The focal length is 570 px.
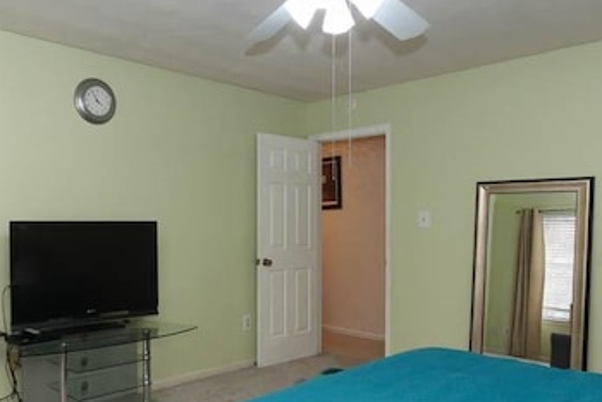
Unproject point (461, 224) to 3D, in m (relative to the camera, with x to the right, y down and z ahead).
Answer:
(1.17, 0.18, 4.45)

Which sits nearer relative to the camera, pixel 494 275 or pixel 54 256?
pixel 54 256

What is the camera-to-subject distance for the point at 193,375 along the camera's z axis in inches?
168

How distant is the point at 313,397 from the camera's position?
6.07ft

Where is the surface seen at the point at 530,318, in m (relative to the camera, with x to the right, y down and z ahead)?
(1.54, 0.82, 4.12)

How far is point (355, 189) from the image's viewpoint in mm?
6178

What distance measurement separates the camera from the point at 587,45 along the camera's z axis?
3.96 m

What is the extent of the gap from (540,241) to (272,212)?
1.98 m

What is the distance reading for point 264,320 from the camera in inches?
186

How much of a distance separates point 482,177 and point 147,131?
8.10 feet

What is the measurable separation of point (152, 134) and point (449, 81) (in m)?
2.28

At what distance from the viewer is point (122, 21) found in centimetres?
316

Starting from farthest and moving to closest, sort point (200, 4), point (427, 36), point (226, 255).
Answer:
point (226, 255), point (427, 36), point (200, 4)

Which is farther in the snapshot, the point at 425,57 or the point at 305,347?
the point at 305,347

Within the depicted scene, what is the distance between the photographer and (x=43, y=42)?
3422 mm

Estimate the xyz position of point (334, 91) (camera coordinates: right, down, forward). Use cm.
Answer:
(26, -91, 492)

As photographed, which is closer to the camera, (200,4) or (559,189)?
(200,4)

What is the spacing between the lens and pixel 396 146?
4800 millimetres

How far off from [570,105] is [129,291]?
3.13 meters

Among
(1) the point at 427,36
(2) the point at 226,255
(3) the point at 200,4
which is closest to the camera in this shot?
(3) the point at 200,4

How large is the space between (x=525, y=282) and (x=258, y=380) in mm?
2028

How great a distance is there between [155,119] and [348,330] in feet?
10.8

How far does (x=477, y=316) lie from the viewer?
4.30 metres
